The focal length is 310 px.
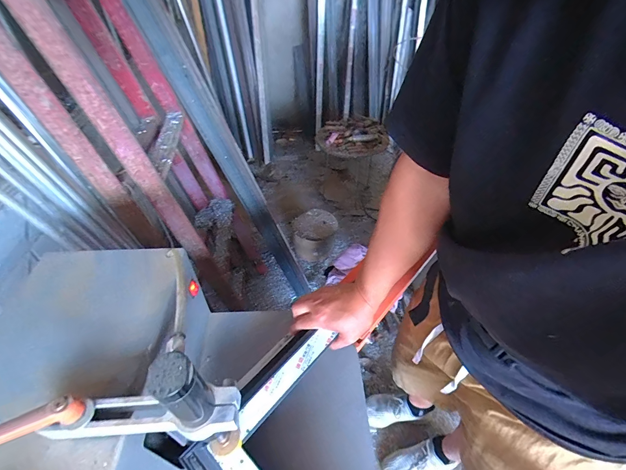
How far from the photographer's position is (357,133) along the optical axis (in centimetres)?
197.8

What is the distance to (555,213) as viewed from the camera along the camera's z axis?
0.775ft

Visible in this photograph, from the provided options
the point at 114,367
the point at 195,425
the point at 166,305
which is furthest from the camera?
the point at 166,305

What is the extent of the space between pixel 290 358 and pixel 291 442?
132 millimetres

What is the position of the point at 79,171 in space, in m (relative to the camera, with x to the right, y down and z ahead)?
(-0.528, -0.144, 0.708)

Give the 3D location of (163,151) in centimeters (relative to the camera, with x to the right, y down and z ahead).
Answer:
(-43.0, -24.2, 90.2)

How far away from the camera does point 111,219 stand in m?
0.78

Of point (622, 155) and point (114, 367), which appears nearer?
point (622, 155)

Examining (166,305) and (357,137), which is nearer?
(166,305)

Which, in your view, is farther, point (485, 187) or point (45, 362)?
point (45, 362)

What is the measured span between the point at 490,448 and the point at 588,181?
0.56m

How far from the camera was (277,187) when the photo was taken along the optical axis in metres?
2.45

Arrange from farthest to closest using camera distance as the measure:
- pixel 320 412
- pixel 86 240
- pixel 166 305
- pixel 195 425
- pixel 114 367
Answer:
pixel 86 240, pixel 320 412, pixel 166 305, pixel 114 367, pixel 195 425

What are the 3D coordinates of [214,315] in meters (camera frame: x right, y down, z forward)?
(-0.205, 0.168, 0.654)

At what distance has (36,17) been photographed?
54.5cm

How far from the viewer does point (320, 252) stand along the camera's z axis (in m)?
1.80

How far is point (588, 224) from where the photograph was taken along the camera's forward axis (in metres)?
0.22

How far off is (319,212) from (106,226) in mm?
1214

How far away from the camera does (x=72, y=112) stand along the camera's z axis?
103.8cm

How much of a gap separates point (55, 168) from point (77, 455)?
1.962 feet

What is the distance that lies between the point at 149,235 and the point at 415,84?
29.51 inches

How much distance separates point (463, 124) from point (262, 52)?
8.920ft

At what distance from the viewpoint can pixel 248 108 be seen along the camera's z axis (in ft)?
8.88
